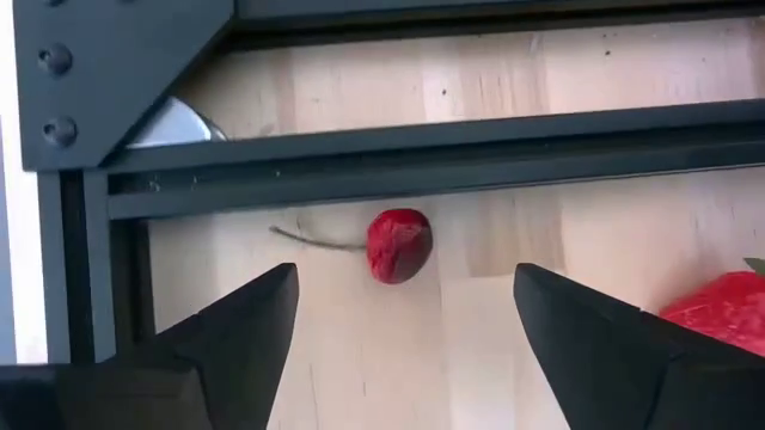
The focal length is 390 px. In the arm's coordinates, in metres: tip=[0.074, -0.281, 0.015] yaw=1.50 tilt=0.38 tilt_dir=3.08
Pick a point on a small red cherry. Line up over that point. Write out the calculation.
Small red cherry: at (398, 245)
Spot straight below the gripper: (413, 272)
Error right in the image ≈ -0.005 m
Error up in the image ≈ 0.009 m
Image right, in the arm's axes = (cos(yaw), sin(yaw)) = (cos(1.50), sin(1.50)) = (0.071, 0.997)
Image up, in the arm's axes = (-sin(yaw), cos(yaw)) = (-0.997, 0.071)
Move = error right * image right + error up * image up = -0.005 * (0.071, 0.997) + 0.009 * (-0.997, 0.071) = (-0.009, -0.004) m
New position = tip + move = (0.074, -0.281) + (-0.009, -0.004) = (0.065, -0.285) m
Distance to move = sqrt((-0.009)^2 + (-0.004)^2) = 0.010 m
Lined up already (within 0.02 m)? 0.010 < 0.02, so yes
